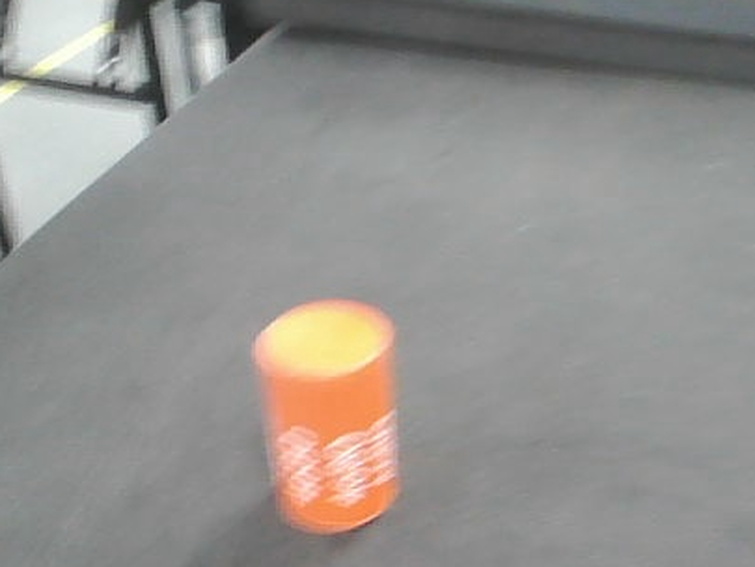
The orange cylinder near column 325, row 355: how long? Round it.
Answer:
9 cm
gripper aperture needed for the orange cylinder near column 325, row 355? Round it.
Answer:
5 cm
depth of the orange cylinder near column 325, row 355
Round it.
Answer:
32 cm
